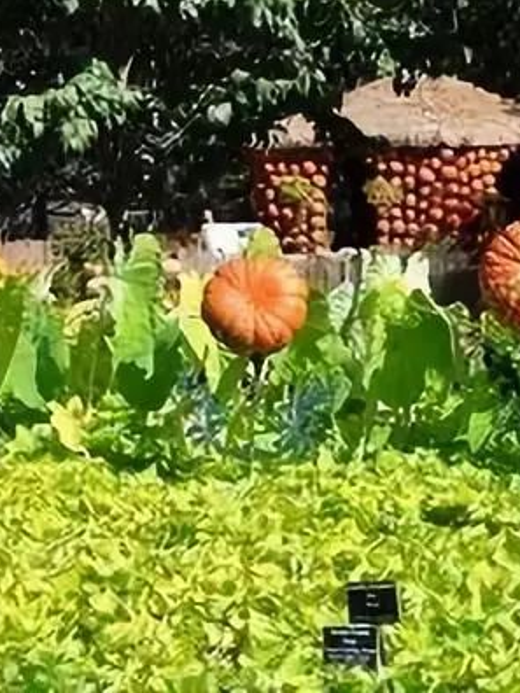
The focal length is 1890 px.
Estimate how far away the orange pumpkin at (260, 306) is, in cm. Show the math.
Endpoints: (200, 307), (307, 307)
Physical size ~ 27.8 cm
Size in pixels = 307 - 200 = 107 px
Depth = focal length * physical size / size in pixels = 1890 * 27.8 / 107 = 491.0 cm
